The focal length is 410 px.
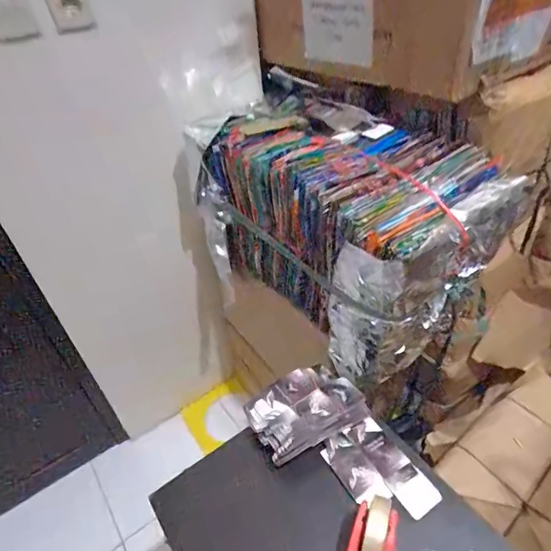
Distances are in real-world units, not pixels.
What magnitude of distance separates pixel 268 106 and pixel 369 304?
2.012ft

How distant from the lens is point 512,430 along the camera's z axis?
106.1 centimetres

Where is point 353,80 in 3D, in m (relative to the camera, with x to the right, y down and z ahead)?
(0.166, -0.416, 0.866)

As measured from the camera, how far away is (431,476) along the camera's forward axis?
0.651 m

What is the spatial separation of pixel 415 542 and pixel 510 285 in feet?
2.524

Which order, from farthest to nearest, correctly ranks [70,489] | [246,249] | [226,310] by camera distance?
[70,489] → [226,310] → [246,249]

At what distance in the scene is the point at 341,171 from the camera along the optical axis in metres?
0.746

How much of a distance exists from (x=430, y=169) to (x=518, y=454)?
0.772m

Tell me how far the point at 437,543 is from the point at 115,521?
1.130m

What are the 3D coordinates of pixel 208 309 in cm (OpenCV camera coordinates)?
(-20.5, 10.5, 123.9)

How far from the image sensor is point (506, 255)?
3.399 ft

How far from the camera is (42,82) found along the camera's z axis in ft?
0.875

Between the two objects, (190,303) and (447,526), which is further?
(190,303)

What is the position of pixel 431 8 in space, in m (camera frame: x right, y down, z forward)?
(0.286, -0.489, 0.742)

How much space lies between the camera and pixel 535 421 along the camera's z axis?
107.8 centimetres

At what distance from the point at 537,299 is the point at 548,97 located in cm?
55.9

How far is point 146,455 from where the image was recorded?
140.5 cm

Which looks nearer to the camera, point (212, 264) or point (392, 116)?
point (392, 116)

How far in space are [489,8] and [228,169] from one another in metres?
0.544

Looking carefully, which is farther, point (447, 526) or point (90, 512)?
point (90, 512)

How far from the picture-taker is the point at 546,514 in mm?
938

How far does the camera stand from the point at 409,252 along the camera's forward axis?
24.82 inches

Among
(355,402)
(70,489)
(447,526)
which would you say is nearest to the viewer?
(447,526)
